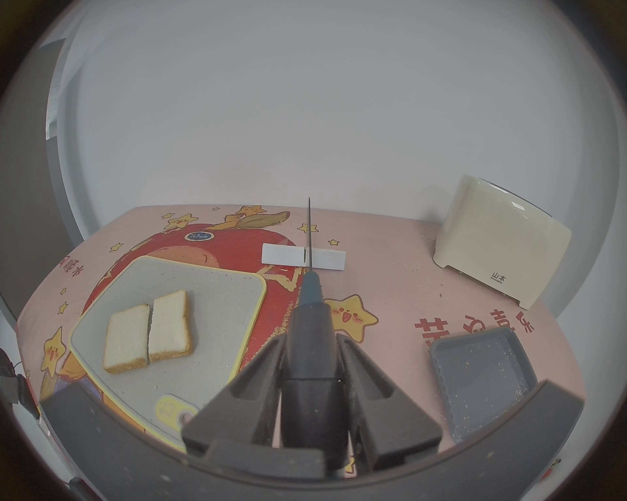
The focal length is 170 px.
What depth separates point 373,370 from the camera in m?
0.061

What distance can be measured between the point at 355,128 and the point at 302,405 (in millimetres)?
433

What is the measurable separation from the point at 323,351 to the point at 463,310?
0.235 meters

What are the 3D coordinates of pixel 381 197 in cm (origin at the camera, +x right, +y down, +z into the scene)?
(17.3, -13.3, 40.2)

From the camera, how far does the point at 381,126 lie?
1.013ft

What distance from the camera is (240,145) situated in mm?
344

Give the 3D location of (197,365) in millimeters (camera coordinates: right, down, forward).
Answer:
(-102, 102, 113)

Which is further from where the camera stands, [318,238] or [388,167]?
[388,167]

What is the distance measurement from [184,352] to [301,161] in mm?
399

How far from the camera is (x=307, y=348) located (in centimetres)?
6.8

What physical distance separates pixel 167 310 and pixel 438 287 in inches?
13.81

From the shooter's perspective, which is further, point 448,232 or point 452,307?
point 448,232

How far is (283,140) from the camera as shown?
0.340 m

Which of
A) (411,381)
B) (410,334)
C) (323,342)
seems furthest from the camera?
(410,334)

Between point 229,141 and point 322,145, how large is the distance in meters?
0.223

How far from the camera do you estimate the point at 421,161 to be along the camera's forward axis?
34.2 centimetres

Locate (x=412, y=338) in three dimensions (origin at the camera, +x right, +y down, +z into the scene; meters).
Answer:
(0.106, 0.094, 0.153)

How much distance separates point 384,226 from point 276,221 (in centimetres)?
24.3

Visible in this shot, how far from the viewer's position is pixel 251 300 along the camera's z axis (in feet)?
0.595

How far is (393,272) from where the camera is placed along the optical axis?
0.240 meters

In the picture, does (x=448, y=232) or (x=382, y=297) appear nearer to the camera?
(x=382, y=297)

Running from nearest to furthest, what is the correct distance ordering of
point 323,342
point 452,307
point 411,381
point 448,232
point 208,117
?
point 323,342, point 411,381, point 452,307, point 448,232, point 208,117

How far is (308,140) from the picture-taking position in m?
0.338
